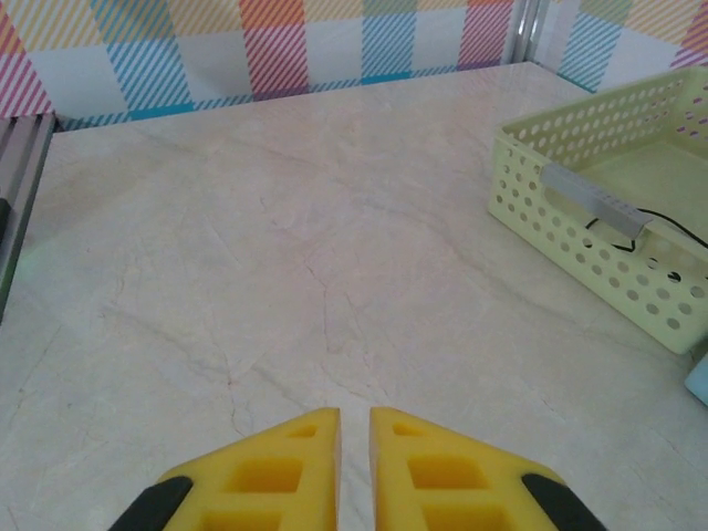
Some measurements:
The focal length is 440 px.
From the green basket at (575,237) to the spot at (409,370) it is 16.2 cm.
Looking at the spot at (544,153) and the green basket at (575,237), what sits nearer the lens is the green basket at (575,237).
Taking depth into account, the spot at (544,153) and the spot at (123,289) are 38.6 cm apart.
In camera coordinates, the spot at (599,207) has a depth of 28.2 cm.
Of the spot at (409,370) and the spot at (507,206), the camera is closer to the spot at (409,370).
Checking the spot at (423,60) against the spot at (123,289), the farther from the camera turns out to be the spot at (423,60).
